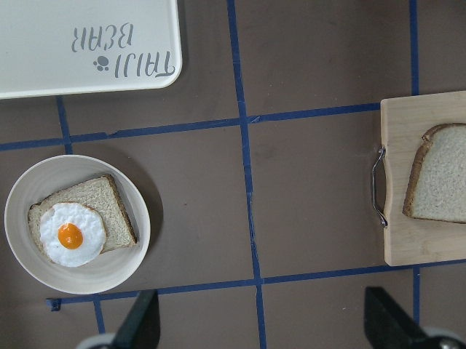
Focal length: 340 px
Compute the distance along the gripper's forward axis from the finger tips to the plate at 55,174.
30.4 cm
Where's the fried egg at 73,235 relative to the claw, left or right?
Left
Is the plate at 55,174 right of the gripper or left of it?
Left
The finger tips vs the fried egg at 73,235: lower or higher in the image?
Lower
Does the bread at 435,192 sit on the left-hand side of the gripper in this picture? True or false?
False
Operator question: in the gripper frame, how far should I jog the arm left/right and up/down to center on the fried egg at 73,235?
Left 23.1 cm, then down 5.9 cm
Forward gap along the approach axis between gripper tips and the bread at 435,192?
29.9 cm
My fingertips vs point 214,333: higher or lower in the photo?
Higher
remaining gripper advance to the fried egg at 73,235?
29.3 cm
